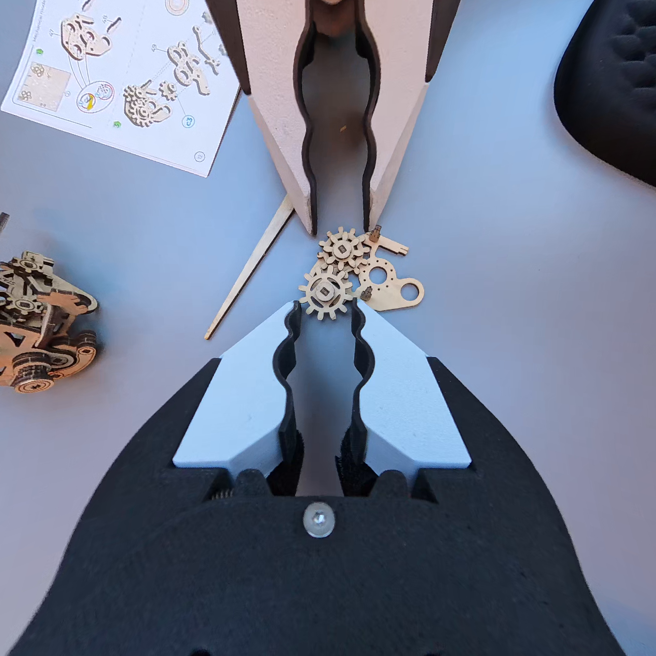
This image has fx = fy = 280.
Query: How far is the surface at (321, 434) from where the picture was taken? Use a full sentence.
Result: The camera sees the surface at (321, 434) at a depth of 15.3 centimeters.
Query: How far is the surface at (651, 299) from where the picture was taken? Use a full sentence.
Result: The camera sees the surface at (651, 299) at a depth of 15.2 centimeters.
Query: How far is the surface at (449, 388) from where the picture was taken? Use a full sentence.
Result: The camera sees the surface at (449, 388) at a depth of 8.2 centimeters.
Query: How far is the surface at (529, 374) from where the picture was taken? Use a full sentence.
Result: The camera sees the surface at (529, 374) at a depth of 15.2 centimeters.
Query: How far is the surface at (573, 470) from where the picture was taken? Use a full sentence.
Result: The camera sees the surface at (573, 470) at a depth of 14.7 centimeters.
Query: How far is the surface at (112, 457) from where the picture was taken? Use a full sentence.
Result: The camera sees the surface at (112, 457) at a depth of 15.6 centimeters.
